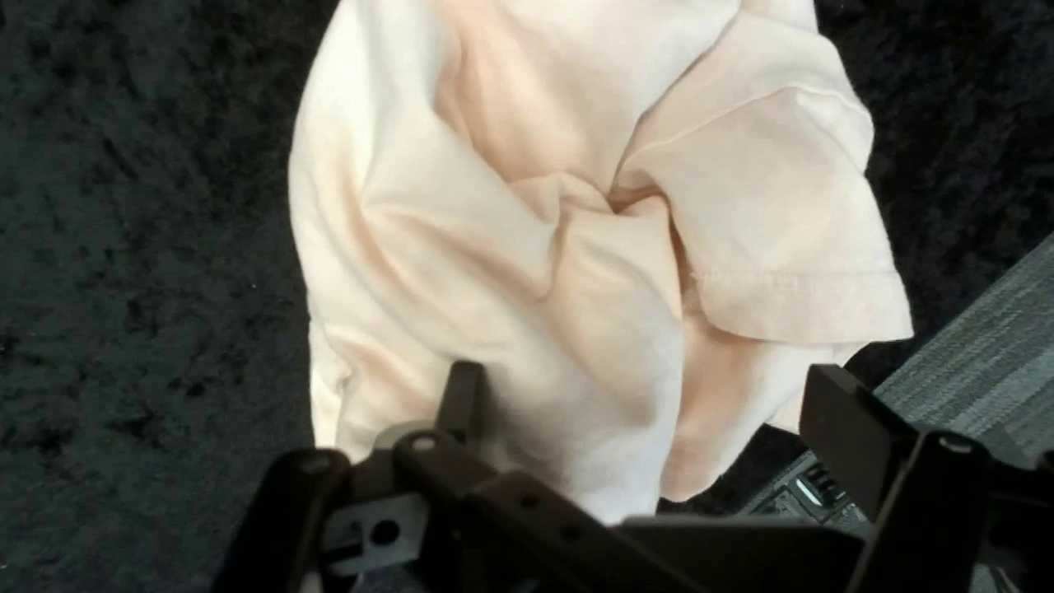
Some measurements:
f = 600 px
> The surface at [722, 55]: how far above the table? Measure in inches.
1.6 inches.
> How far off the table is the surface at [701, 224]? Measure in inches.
1.9 inches.
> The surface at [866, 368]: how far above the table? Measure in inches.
0.0 inches.
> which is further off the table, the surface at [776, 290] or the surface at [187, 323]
The surface at [776, 290].
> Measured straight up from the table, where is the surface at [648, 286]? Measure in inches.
2.4 inches.
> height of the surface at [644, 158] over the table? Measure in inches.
1.7 inches.
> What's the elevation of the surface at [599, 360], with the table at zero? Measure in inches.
2.7 inches.
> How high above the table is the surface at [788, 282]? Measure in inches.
2.1 inches.
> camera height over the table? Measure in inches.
8.9 inches.
